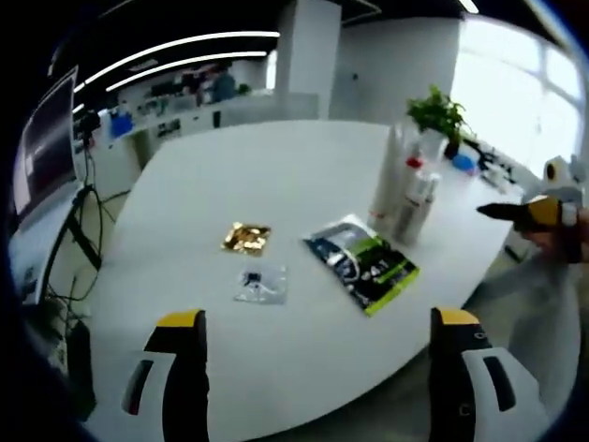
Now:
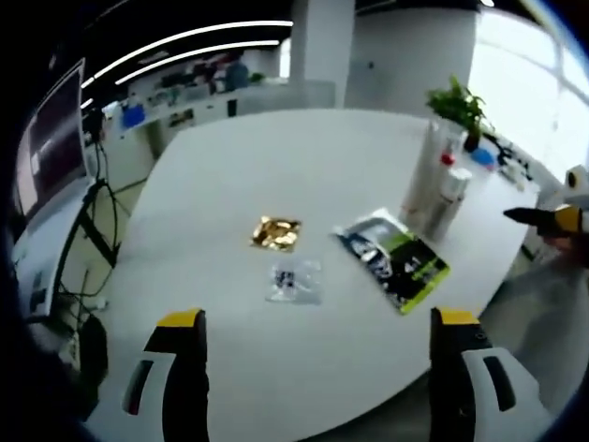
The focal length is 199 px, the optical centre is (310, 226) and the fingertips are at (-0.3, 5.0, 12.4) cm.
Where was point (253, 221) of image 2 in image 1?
[226, 227]
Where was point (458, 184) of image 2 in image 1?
[425, 185]
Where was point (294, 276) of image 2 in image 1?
[261, 278]
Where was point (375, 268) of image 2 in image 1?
[342, 271]
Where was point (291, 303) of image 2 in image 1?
[257, 304]
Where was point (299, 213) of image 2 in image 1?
[269, 220]
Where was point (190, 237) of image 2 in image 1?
[169, 243]
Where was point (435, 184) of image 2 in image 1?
[402, 188]
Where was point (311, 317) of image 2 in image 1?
[275, 317]
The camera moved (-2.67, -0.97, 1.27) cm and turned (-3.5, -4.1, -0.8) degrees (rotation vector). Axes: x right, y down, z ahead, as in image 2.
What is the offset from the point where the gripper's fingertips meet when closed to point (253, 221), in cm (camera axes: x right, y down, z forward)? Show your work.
In image 1: (226, 227)
Lens distortion: too large to triangulate
Depth ≈ 30.8 cm
Right of the camera ≈ -9.2 cm
Down from the camera ≈ -0.8 cm
Offset = (right, down, depth) − fingertips = (-9.2, -0.8, 30.8) − (-0.3, 5.0, 12.4) = (-8.9, -5.8, 18.4) cm
Between the fingers? no
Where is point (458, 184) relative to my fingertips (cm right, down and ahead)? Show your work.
In image 1: (425, 185)
Lens distortion: too large to triangulate
Depth ≈ 21.7 cm
Right of the camera ≈ 20.6 cm
Down from the camera ≈ -6.0 cm
Offset = (right, down, depth) − fingertips = (20.6, -6.0, 21.7) − (-0.3, 5.0, 12.4) = (20.9, -11.0, 9.3) cm
Between the fingers? no
